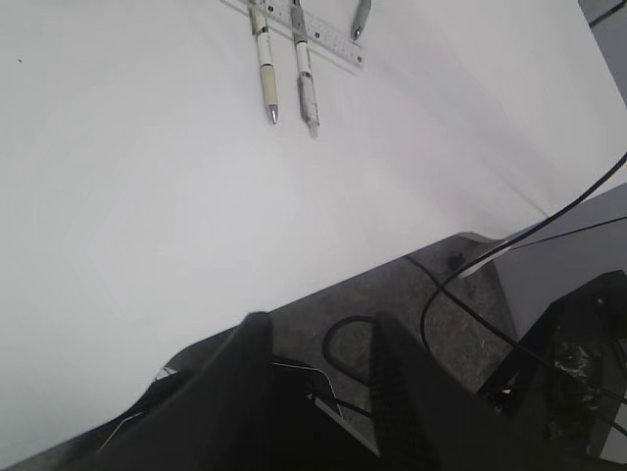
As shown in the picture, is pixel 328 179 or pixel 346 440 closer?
pixel 328 179

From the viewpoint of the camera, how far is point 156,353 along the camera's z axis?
0.33 m

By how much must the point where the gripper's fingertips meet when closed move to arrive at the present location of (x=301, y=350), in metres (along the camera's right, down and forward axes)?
(-0.033, 0.276, 1.016)

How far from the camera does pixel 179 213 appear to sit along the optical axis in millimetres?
366

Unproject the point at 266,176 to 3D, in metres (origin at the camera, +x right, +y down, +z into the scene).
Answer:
(-0.041, -0.037, 0.412)

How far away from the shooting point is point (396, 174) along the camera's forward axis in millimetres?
484

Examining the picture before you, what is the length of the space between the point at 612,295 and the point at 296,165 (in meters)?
0.39

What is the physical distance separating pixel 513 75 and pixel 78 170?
53.3cm

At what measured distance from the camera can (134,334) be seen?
329 mm

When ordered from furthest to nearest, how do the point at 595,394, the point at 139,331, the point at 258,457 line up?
the point at 595,394 > the point at 139,331 > the point at 258,457

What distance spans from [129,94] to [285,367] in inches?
29.26

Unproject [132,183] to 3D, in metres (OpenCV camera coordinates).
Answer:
(-0.134, -0.026, 0.356)

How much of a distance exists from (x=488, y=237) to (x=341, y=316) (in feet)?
2.40

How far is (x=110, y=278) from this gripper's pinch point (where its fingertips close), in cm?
25.4

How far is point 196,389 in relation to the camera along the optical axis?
3.28 inches

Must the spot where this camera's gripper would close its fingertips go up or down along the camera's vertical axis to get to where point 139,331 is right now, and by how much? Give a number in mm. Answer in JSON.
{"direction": "down", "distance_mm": 44}

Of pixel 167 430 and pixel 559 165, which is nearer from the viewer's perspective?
pixel 167 430

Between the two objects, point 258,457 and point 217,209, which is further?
point 217,209

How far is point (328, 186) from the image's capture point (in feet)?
1.44

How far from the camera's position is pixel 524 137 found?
1.982 ft

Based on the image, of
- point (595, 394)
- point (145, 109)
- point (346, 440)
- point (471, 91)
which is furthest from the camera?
point (346, 440)

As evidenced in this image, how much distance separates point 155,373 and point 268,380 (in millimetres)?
249

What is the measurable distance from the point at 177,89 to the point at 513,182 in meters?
0.39

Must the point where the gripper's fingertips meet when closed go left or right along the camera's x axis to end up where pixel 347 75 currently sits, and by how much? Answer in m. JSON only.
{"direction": "right", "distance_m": 0.031}

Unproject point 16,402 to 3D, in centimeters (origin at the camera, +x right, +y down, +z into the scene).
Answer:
(-17.7, 10.9, 28.8)

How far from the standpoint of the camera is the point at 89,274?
1.070ft

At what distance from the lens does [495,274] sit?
151.3cm
